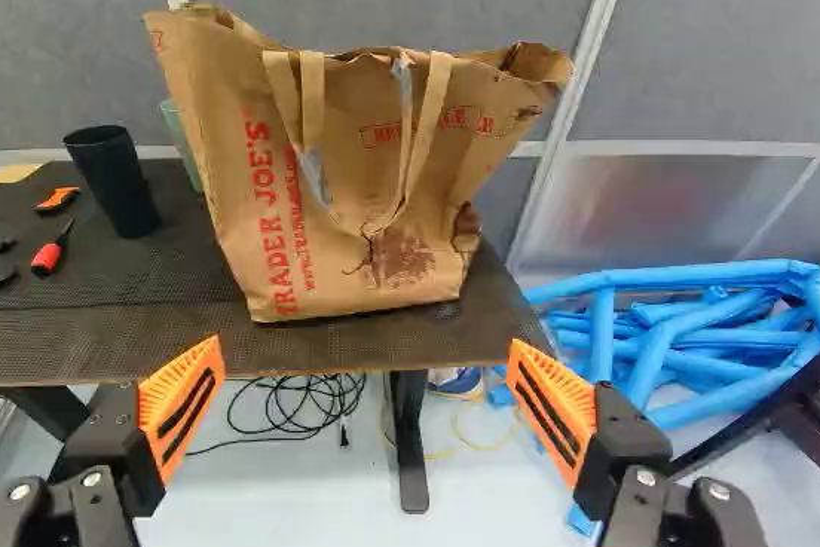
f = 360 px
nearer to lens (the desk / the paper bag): the paper bag
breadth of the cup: 7.8 centimeters
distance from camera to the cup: 54.4 centimeters
